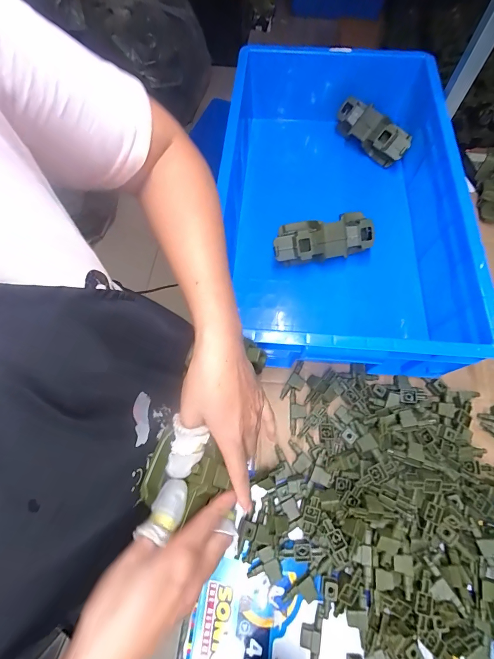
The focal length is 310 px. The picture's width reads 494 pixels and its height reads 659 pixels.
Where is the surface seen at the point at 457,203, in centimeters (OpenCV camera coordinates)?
(33.5, -20.0, 46.4)

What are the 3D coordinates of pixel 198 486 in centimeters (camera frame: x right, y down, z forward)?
(-3.8, 12.7, 26.4)

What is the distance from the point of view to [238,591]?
0.43 meters

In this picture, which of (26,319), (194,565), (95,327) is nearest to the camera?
(26,319)

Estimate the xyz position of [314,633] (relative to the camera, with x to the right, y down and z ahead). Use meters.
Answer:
(0.087, 0.377, 0.405)

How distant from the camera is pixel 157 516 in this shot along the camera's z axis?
0.805 ft

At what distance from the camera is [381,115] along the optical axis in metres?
0.63

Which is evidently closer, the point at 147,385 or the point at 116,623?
the point at 116,623

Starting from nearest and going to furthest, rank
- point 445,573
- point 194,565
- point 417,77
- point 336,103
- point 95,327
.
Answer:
point 95,327 → point 194,565 → point 445,573 → point 417,77 → point 336,103

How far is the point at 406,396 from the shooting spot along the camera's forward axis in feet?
1.60

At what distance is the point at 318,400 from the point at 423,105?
62.3 centimetres

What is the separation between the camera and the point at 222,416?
25.3 cm

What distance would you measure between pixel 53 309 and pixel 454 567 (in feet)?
1.77

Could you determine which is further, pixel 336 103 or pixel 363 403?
pixel 336 103

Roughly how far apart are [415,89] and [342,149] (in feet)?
0.58

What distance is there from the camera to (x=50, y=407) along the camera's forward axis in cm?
17.8

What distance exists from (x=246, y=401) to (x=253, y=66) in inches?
30.81

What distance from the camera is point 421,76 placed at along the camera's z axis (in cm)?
57.7

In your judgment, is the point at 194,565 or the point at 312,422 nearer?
the point at 194,565

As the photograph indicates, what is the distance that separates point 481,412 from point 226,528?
1.482ft

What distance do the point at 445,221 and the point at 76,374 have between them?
561 millimetres

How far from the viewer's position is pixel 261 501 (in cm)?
46.9

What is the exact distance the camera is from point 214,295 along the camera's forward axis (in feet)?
0.86
